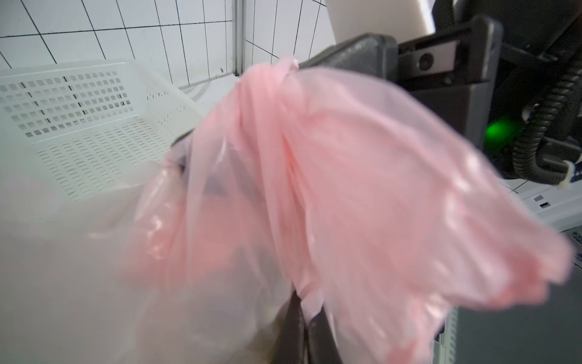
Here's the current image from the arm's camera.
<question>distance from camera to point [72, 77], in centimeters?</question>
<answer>36 centimeters</answer>
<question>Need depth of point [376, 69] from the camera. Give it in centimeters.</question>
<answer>7 centimeters</answer>
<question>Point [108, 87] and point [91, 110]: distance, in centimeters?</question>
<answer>5 centimeters</answer>
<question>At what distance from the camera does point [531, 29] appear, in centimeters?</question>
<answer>10 centimeters</answer>
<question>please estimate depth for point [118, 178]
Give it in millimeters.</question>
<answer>343 millimeters</answer>
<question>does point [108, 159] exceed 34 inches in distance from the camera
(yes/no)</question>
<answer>No</answer>
